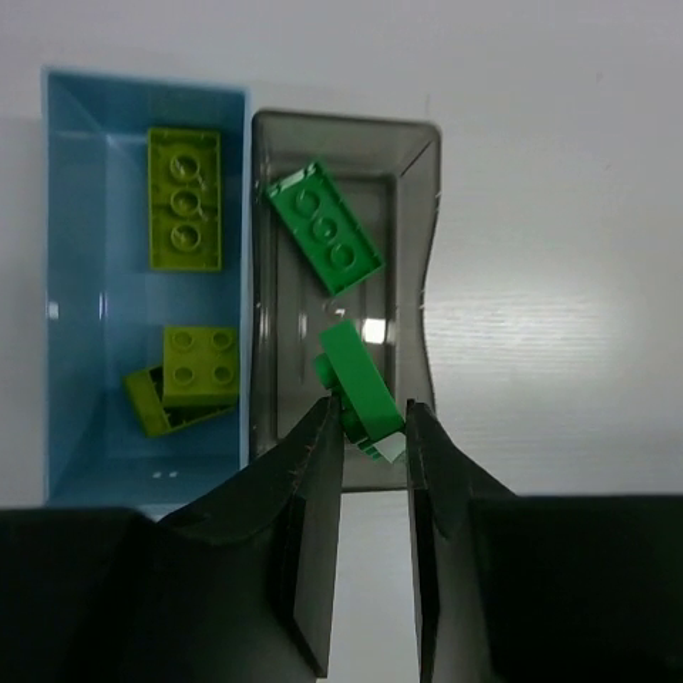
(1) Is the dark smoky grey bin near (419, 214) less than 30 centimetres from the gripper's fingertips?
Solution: yes
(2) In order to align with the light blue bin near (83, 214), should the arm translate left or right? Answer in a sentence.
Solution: To center on the light blue bin near (83, 214), the arm must translate left.
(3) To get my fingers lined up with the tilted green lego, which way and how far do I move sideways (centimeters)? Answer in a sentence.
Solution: The side offset from the fingertips to the tilted green lego works out to 0.4 centimetres to the left.
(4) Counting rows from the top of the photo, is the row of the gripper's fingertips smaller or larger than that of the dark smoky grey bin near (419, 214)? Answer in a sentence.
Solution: The row number is larger for the gripper's fingertips.
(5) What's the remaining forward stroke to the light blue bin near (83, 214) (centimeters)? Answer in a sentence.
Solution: In the pointing direction, the distance still to close between the jaws and the light blue bin near (83, 214) is 11.6 centimetres.
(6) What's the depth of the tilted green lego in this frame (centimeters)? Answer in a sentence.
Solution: Relative to the camera, the tilted green lego sits at a depth of 14.2 centimetres.
